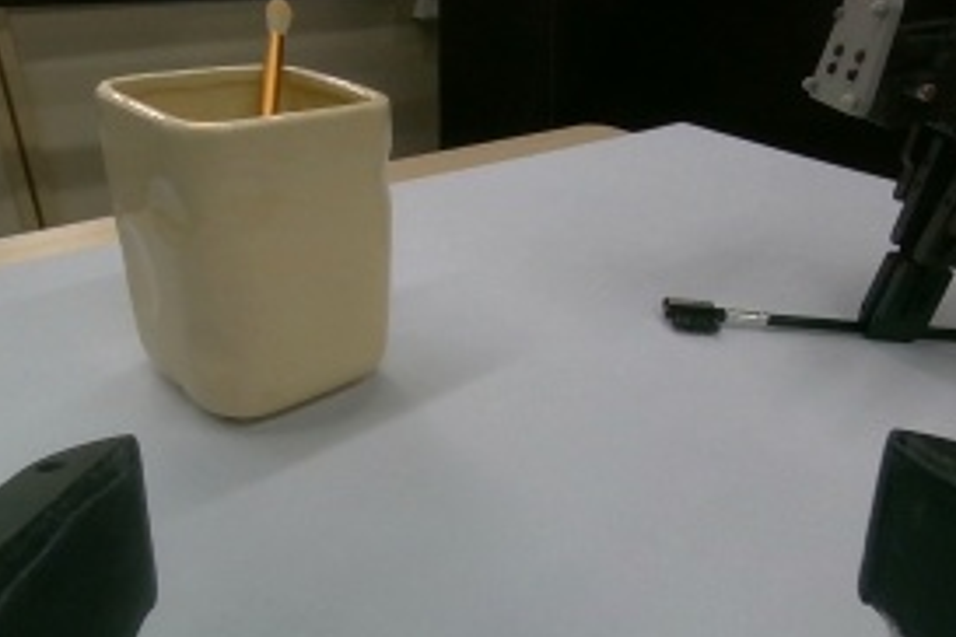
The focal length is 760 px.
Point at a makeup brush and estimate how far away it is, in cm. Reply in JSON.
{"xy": [278, 43], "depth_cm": 29.4}
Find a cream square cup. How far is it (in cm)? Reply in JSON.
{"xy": [246, 190], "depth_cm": 23.3}
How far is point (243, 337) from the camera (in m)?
0.261
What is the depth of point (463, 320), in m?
0.364
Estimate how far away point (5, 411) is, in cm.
28.8
